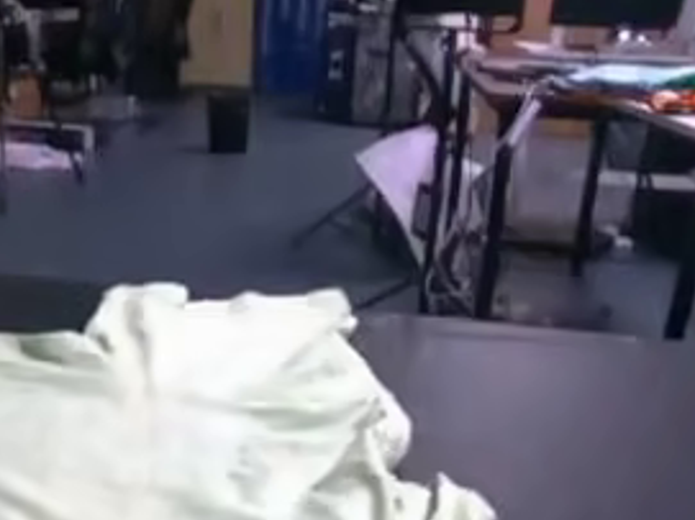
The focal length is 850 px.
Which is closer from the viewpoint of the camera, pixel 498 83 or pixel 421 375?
pixel 421 375

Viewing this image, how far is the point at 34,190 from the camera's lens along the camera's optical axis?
13.304 ft

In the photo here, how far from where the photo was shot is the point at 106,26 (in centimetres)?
644.8

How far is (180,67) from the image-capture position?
721.0 cm

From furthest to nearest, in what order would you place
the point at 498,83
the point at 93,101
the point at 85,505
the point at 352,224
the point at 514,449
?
the point at 93,101, the point at 352,224, the point at 498,83, the point at 514,449, the point at 85,505

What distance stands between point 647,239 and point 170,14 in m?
4.698

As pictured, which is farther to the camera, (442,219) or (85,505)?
(442,219)

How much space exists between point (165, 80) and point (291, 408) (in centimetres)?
718.9

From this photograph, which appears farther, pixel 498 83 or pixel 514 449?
pixel 498 83

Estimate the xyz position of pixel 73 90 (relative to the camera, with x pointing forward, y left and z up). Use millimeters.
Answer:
(6294, 2072, 1271)

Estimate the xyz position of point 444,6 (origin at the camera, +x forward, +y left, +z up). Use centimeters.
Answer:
(210.5, -21.7, 58.8)

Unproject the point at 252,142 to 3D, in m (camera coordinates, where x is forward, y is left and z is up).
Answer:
(5.517, 0.628, 0.749)

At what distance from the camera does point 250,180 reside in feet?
14.694

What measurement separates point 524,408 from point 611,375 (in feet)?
0.232

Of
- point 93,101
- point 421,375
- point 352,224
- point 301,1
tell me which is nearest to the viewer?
point 421,375

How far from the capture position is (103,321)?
487 mm

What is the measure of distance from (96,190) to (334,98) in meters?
2.937

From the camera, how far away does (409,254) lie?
3.374 meters

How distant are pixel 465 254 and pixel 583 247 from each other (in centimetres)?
90.2

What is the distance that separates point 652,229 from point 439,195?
1843 mm

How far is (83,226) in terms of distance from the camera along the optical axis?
3.532 metres

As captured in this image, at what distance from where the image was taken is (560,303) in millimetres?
2971

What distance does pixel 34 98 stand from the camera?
561.7 cm
